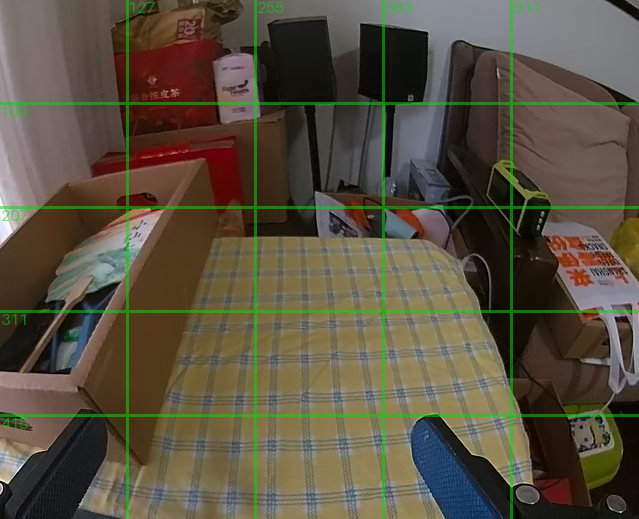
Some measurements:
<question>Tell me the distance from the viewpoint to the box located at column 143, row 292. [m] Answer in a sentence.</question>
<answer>That's 0.271 m.</answer>
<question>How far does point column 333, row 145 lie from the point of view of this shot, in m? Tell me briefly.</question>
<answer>Roughly 1.189 m from the viewpoint.</answer>
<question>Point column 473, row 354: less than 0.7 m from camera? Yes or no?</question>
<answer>yes</answer>
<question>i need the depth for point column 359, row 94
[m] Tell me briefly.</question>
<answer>0.998 m, roughly.</answer>
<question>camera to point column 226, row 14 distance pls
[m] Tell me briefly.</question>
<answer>Estimated at 0.740 m.</answer>
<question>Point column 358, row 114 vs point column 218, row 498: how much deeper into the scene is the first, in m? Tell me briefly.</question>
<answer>About 0.915 m.</answer>
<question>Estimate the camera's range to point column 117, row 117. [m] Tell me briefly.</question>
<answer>0.710 m or so.</answer>
